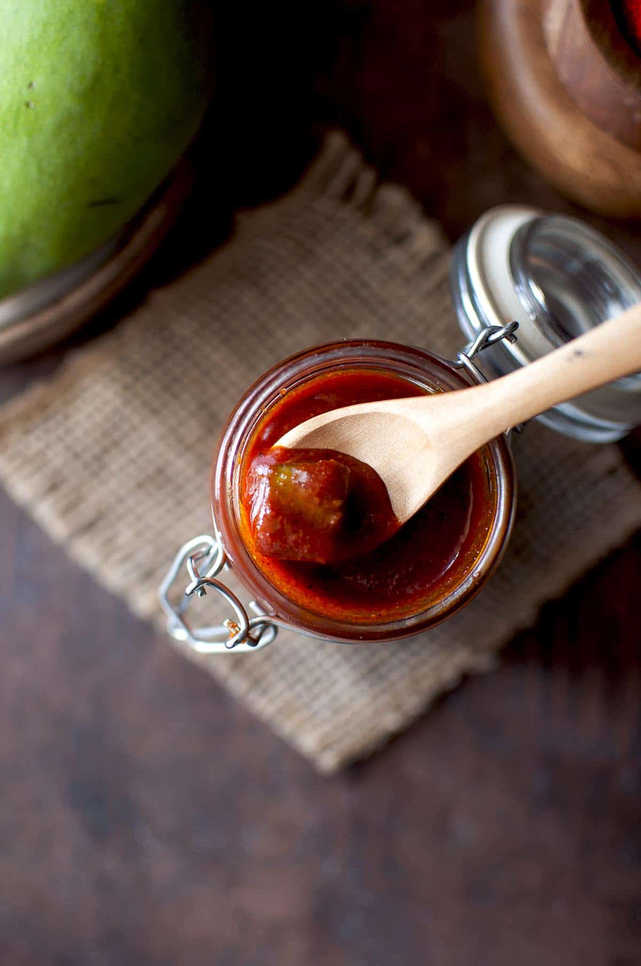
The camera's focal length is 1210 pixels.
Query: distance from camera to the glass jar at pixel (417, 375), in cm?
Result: I'd estimate 29.4 centimetres.
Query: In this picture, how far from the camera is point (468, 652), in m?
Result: The camera is 0.366 metres from point (468, 652).
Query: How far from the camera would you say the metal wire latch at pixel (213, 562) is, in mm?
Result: 299 millimetres.
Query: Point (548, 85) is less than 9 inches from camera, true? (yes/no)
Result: no
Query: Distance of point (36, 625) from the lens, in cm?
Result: Point (36, 625) sits about 37.9 centimetres away.
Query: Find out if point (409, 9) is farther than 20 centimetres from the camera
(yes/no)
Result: yes
